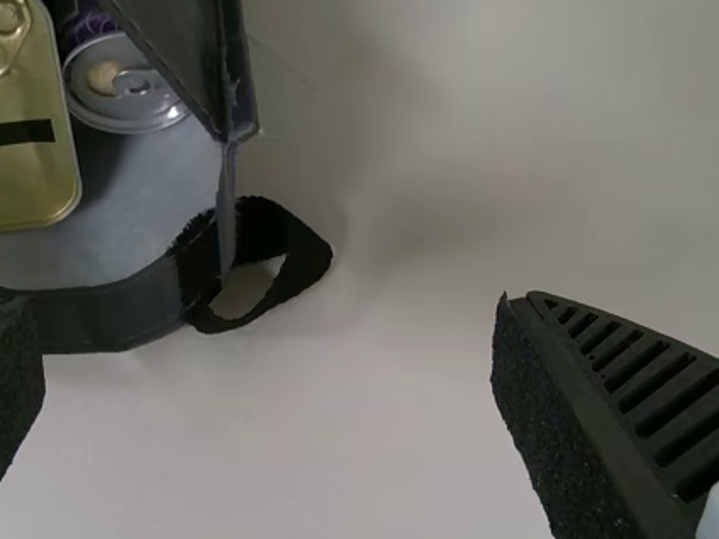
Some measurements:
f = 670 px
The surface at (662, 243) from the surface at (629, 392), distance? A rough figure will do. roughly 14cm
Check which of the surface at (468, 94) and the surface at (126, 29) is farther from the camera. the surface at (468, 94)
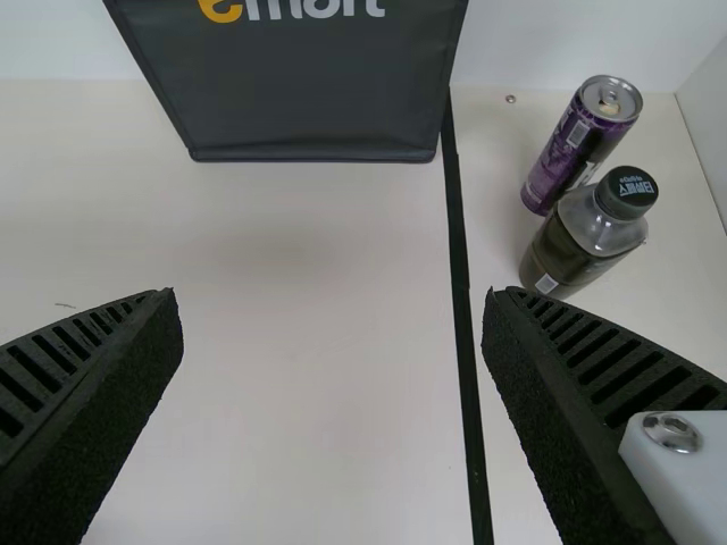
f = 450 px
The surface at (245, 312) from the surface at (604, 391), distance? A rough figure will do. roughly 41cm
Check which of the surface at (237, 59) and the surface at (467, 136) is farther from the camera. the surface at (467, 136)
